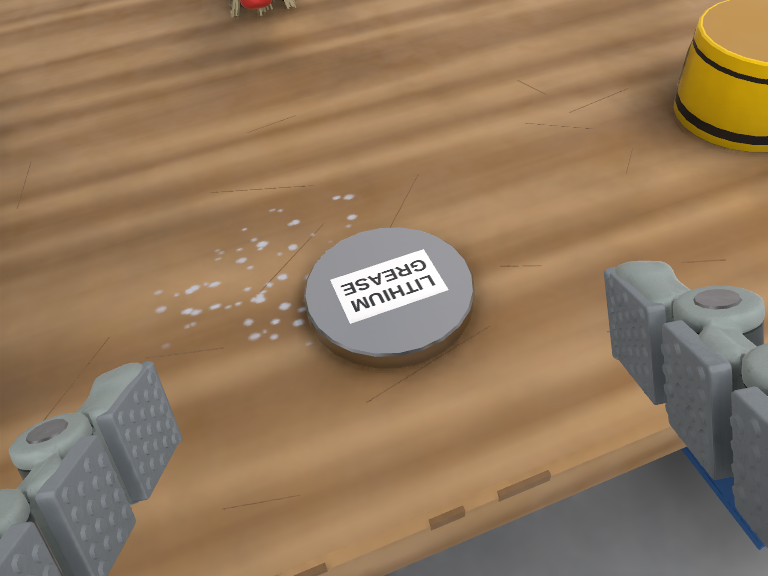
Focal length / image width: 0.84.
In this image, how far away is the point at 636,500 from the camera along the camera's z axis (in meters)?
1.056

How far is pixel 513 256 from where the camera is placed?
338 millimetres

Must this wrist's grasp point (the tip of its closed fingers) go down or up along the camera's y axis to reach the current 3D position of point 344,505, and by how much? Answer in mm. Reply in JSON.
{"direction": "down", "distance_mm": 67}

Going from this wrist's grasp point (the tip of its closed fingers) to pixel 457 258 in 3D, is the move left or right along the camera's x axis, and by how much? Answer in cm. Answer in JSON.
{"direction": "right", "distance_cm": 3.7}

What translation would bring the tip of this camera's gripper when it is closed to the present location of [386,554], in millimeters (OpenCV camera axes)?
(1, 87, 108)

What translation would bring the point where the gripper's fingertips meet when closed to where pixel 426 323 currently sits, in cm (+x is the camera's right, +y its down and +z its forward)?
(2.0, -0.2, 15.0)

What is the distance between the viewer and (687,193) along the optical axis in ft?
1.181

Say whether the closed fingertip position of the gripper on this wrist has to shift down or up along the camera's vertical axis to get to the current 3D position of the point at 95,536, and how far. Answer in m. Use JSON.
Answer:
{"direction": "down", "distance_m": 0.027}

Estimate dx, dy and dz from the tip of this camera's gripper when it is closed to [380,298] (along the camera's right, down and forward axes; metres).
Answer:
(-0.001, -0.013, 0.162)

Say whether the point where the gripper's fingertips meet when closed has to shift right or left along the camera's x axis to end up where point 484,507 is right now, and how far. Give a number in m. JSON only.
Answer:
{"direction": "right", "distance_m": 0.040}

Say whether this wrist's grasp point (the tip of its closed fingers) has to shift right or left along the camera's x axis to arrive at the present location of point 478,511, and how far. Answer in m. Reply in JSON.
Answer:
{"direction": "right", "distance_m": 0.038}

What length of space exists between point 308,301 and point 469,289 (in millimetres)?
77

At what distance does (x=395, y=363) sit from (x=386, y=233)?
0.255 ft

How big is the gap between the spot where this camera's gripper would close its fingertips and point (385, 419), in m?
0.137

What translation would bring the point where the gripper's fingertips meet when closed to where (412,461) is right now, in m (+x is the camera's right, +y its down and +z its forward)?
(0.012, 0.053, 0.118)

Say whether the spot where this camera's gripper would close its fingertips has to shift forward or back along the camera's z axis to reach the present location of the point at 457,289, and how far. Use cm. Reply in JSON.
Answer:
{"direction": "forward", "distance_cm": 16.2}

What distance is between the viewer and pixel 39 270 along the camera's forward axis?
35.5 centimetres

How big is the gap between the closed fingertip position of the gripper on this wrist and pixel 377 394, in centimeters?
14.3

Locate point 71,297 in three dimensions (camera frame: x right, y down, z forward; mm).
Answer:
(-163, 5, 340)

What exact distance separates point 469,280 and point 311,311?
0.077 metres
